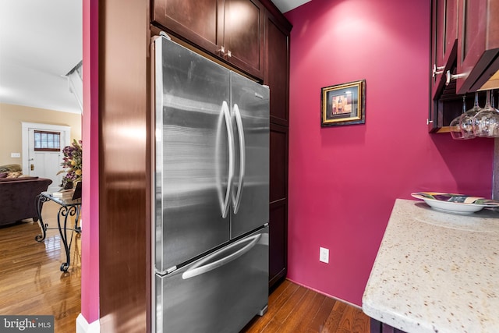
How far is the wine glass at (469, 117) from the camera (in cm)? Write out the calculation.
Edge pixels: (476, 92), (466, 138)
Actual span ≈ 22.1 cm
Apparent span = √((476 − 466)² + (138 − 92)²) = 47 px
Focal length ≈ 220 px
Distance from the camera = focal length × actual span / apparent span = 220 × 22.1 / 47 = 103.4 cm
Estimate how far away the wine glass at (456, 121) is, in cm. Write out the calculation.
Edge pixels: (463, 95), (460, 139)
Actual span ≈ 23.4 cm
Apparent span = √((463 − 460)² + (139 − 95)²) = 44 px
Distance from the camera = focal length × actual span / apparent span = 220 × 23.4 / 44 = 117.0 cm
